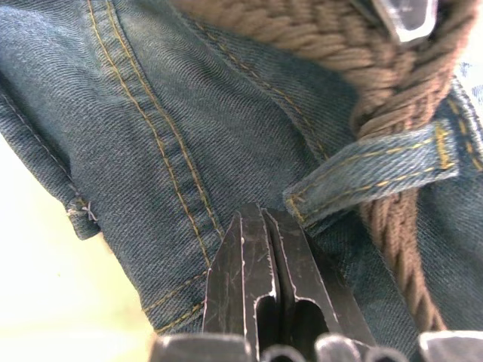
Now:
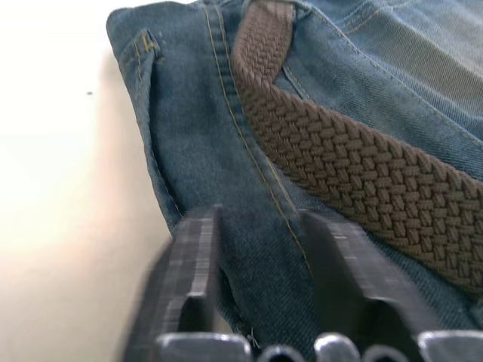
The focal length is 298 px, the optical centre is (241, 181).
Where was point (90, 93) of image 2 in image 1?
out of view
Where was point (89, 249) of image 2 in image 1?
out of view
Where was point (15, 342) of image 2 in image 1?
out of view
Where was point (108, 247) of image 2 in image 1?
out of view
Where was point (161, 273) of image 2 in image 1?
on the gripper
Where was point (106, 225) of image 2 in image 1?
out of view
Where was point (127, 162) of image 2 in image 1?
out of view
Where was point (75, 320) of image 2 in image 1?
out of view
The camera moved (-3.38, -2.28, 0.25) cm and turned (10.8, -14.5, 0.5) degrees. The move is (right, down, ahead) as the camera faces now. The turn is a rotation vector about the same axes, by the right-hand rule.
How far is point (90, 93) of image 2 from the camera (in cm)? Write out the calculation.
Same point in image 1: out of view, so can't triangulate
Depth by eye ≈ 16.1 cm
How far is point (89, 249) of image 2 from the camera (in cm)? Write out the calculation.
Same point in image 1: out of view, so can't triangulate
Depth by eye ≈ 11.8 cm
